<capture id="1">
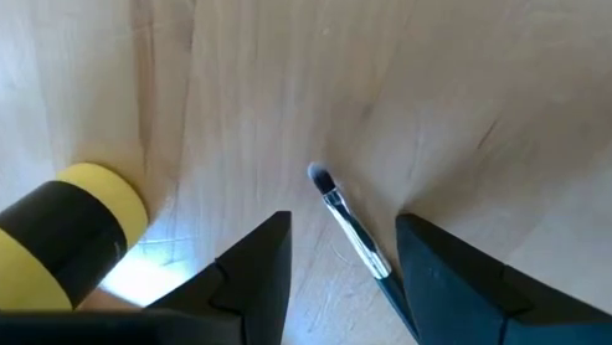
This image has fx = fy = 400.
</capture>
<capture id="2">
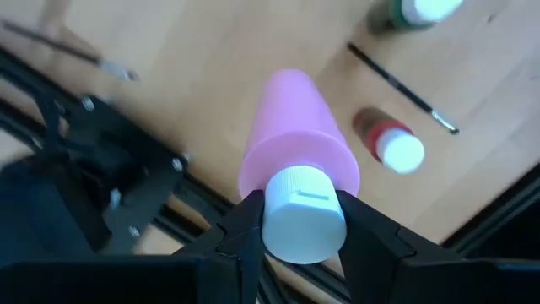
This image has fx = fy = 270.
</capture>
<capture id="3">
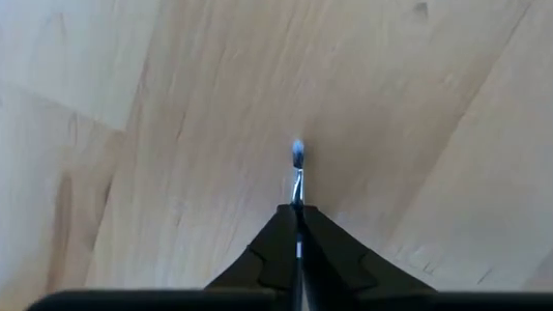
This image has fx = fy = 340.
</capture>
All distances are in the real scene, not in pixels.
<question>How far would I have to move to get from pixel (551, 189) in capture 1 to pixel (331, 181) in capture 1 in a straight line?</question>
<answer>5.1 cm.</answer>
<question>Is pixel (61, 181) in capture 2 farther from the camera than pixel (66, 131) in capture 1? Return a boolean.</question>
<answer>True</answer>
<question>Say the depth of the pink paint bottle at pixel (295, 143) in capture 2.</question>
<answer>10.2 cm.</answer>
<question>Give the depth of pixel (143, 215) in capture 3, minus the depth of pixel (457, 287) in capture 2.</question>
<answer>7.2 cm.</answer>
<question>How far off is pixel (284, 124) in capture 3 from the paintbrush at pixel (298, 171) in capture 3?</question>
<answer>1.5 cm.</answer>
